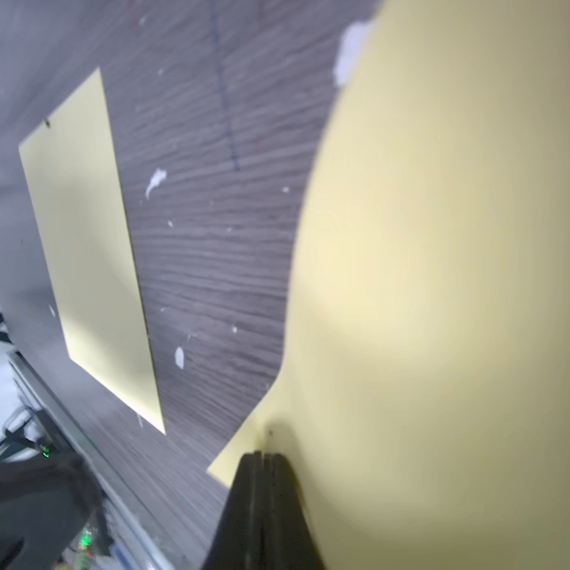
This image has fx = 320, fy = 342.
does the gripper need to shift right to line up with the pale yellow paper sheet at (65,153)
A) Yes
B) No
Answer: B
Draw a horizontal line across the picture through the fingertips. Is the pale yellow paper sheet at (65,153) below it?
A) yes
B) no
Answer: B
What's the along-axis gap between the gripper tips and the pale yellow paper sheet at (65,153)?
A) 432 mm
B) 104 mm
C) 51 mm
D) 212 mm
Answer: B
